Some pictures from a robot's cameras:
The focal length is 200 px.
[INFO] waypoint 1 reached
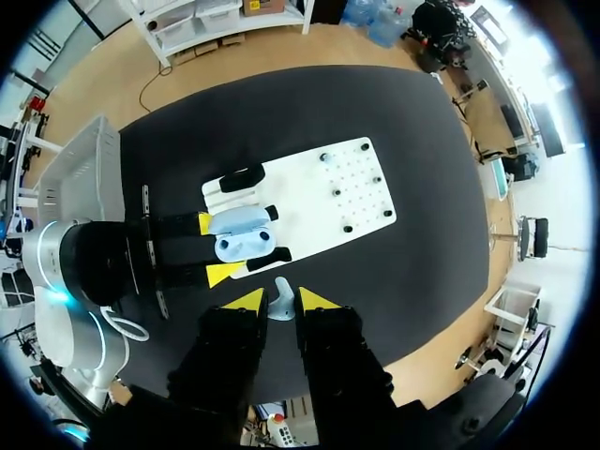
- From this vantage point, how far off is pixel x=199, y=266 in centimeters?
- 15.3cm
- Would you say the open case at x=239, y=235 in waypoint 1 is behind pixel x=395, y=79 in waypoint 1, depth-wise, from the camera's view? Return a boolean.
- false
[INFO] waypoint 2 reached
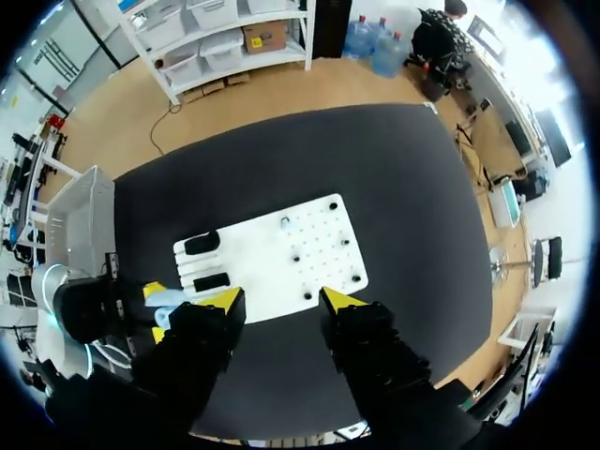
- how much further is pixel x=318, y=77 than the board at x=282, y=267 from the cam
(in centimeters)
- 100.3cm
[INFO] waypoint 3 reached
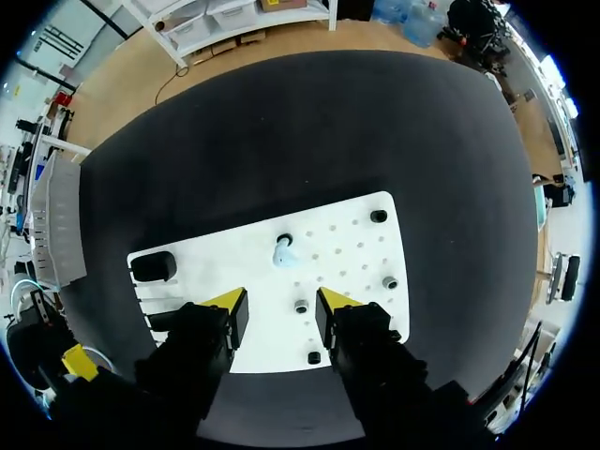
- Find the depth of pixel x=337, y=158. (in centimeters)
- 17.0cm
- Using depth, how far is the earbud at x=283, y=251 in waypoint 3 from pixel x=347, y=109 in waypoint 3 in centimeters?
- 14.9cm
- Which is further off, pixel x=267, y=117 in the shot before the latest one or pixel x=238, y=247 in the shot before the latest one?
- pixel x=267, y=117 in the shot before the latest one
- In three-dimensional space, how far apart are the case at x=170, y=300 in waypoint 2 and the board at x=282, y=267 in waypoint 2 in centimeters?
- 18.1cm
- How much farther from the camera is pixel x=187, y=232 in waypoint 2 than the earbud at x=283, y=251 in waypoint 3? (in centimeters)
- 17.8cm
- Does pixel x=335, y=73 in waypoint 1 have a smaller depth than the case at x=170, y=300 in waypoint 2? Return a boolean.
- false
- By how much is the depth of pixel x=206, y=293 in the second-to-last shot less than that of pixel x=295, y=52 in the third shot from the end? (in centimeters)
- 79.5cm
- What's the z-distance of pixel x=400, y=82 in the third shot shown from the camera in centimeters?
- 16.3cm
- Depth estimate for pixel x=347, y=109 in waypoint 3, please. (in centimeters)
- 16.9cm
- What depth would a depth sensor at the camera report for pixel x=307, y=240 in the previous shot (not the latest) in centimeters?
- 30.3cm
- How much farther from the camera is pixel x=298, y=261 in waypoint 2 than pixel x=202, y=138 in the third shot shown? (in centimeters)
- 11.2cm
